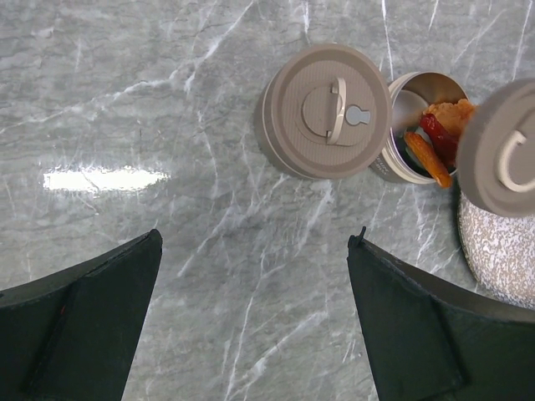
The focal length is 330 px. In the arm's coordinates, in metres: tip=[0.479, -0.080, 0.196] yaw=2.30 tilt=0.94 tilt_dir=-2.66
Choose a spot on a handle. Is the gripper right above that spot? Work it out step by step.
Handle: at (338, 88)
Going straight down, the gripper lands at: (202, 222)
Error right in the image ≈ 0.091 m
Error up in the image ≈ 0.109 m
Image right, in the arm's axes = (cos(yaw), sin(yaw)) = (cos(2.30), sin(2.30)) = (-0.666, 0.746)
Image up, in the arm's axes = (-sin(yaw), cos(yaw)) = (-0.746, -0.666)
Move = error right × image right + error up × image up = 0.091 × (-0.666, 0.746) + 0.109 × (-0.746, -0.666) = (-0.142, -0.005) m
New position = tip + move = (0.479, -0.080) + (-0.142, -0.005) = (0.337, -0.085) m
Distance to move = √((-0.142)² + (-0.005)²) = 0.142 m
Lined up (within 0.02 m)? 0.142 ≥ 0.02, so no
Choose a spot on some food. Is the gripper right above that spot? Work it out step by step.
Food: at (416, 144)
Going straight down, the gripper lands at: (202, 222)
Error right in the image ≈ 0.201 m
Error up in the image ≈ 0.081 m
Image right, in the arm's axes = (cos(yaw), sin(yaw)) = (cos(2.30), sin(2.30)) = (-0.666, 0.746)
Image up, in the arm's axes = (-sin(yaw), cos(yaw)) = (-0.746, -0.666)
Move = error right × image right + error up × image up = 0.201 × (-0.666, 0.746) + 0.081 × (-0.746, -0.666) = (-0.194, 0.096) m
New position = tip + move = (0.479, -0.080) + (-0.194, 0.096) = (0.285, 0.016) m
Distance to move = √((-0.194)² + 0.096²) = 0.216 m
Lined up (within 0.02 m)? 0.216 ≥ 0.02, so no
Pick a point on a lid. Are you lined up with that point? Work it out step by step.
Lid: at (496, 145)
Going straight down, the gripper lands at: (202, 222)
Error right in the image ≈ 0.212 m
Error up in the image ≈ 0.066 m
Image right, in the arm's axes = (cos(yaw), sin(yaw)) = (cos(2.30), sin(2.30)) = (-0.666, 0.746)
Image up, in the arm's axes = (-sin(yaw), cos(yaw)) = (-0.746, -0.666)
Move = error right × image right + error up × image up = 0.212 × (-0.666, 0.746) + 0.066 × (-0.746, -0.666) = (-0.190, 0.114) m
New position = tip + move = (0.479, -0.080) + (-0.190, 0.114) = (0.289, 0.034) m
Distance to move = √((-0.190)² + 0.114²) = 0.222 m
Lined up (within 0.02 m)? 0.222 ≥ 0.02, so no
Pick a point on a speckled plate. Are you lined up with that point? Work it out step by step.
Speckled plate: at (498, 244)
Going straight down, the gripper lands at: (202, 222)
Error right in the image ≈ 0.381 m
Error up in the image ≈ -0.030 m
Image right, in the arm's axes = (cos(yaw), sin(yaw)) = (cos(2.30), sin(2.30)) = (-0.666, 0.746)
Image up, in the arm's axes = (-sin(yaw), cos(yaw)) = (-0.746, -0.666)
Move = error right × image right + error up × image up = 0.381 × (-0.666, 0.746) + (-0.030) × (-0.746, -0.666) = (-0.231, 0.304) m
New position = tip + move = (0.479, -0.080) + (-0.231, 0.304) = (0.248, 0.224) m
Distance to move = √((-0.231)² + 0.304²) = 0.382 m
Lined up (within 0.02 m)? 0.382 ≥ 0.02, so no
